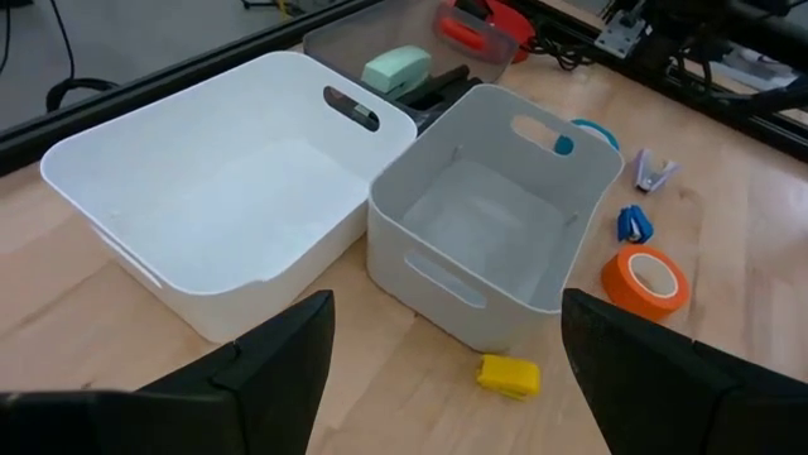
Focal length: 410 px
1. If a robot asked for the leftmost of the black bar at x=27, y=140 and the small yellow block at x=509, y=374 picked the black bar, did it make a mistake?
no
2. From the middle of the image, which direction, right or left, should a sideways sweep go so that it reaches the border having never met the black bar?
right
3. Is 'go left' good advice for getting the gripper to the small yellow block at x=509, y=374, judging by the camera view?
no
